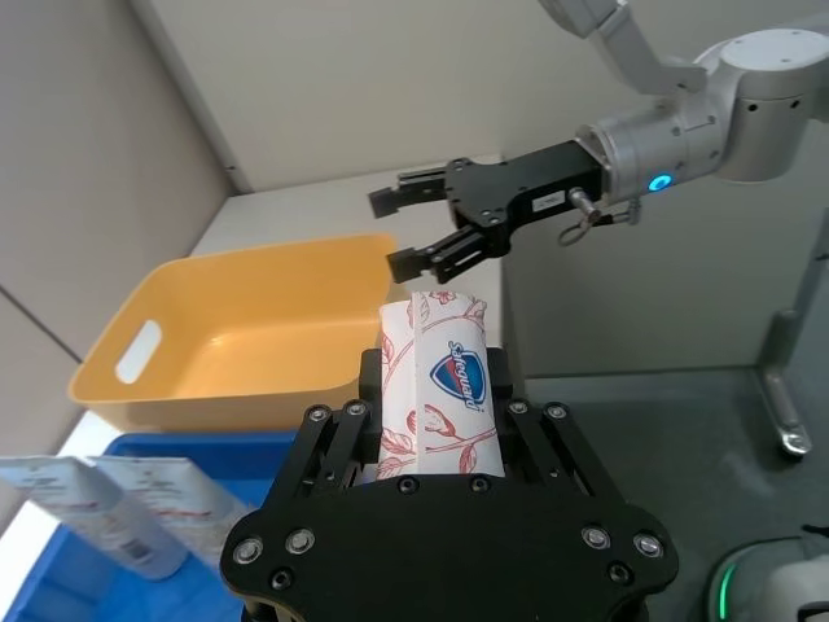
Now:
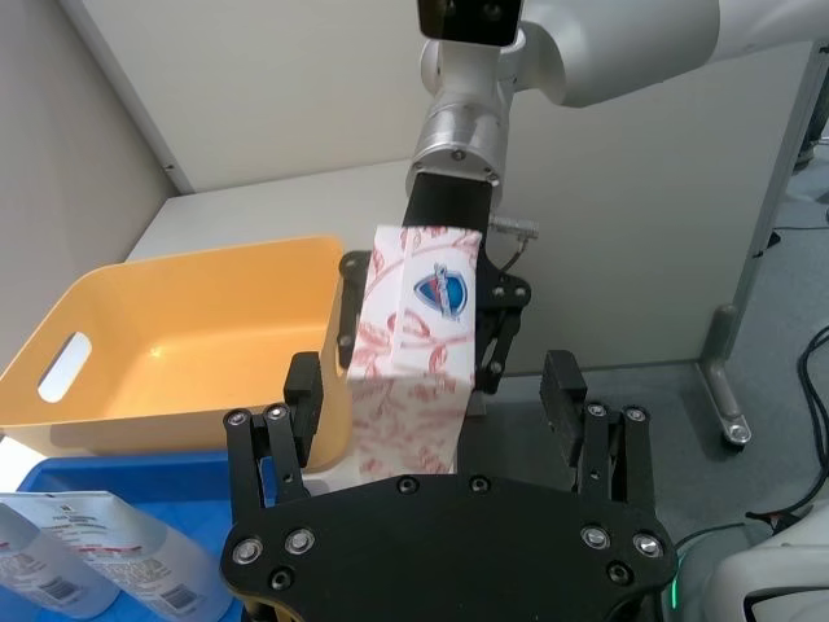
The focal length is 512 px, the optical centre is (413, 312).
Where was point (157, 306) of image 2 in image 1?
[220, 297]
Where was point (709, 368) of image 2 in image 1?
[765, 375]
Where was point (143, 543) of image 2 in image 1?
[213, 509]
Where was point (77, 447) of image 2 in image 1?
[149, 424]
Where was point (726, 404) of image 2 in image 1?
[782, 413]
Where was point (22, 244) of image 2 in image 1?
[102, 239]
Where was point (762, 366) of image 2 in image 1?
[825, 374]
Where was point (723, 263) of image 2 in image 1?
[783, 266]
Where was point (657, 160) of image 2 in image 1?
hidden
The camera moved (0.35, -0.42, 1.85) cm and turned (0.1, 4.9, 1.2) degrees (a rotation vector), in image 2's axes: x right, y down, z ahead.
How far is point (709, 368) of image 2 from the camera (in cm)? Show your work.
Match in image 1: (765, 375)
Lens distortion: small
Without the rotation = (765, 375) rotated by (-0.1, -4.9, -1.2) degrees = (705, 366)
Disparity in x = 705 - 709 = -4 px, too small to triangulate
Depth ≈ 128.5 cm
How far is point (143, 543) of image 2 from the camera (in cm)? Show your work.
Match in image 1: (213, 509)
Lens distortion: small
Without the rotation = (213, 509) rotated by (-0.1, -4.9, -1.2) degrees = (165, 522)
Disparity in x = 165 - 143 = 22 px
Pixels from centre = 165 - 413 = -248 px
Depth = (focal length · move right - pixels from centre · move ahead) / disparity = (512 · 0.35 - (-248) · 1.85) / 22 = (179.2 - (-458.8)) / 22 = 638 / 22 = 29.0 cm
